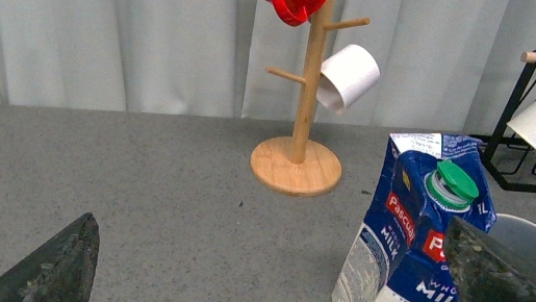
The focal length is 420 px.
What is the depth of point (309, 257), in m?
0.463
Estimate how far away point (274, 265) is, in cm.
45.1
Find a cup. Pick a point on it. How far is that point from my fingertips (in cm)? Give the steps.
Where the fingertips would meet: pixel (271, 229), depth ≈ 10.2 cm
Cup: pixel (350, 73), depth ≈ 51.3 cm
Forward = object depth - fingertip depth = 51.3 - 10.2 = 41.1 cm
Right of the fingertips ≈ 13.9 cm
Down from the fingertips ≈ -11.7 cm
Distance = sqrt(forward^2 + right^2 + down^2) = sqrt(41.1^2 + 13.9^2 + (-11.7)^2) = 44.9 cm
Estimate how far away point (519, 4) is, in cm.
61.8
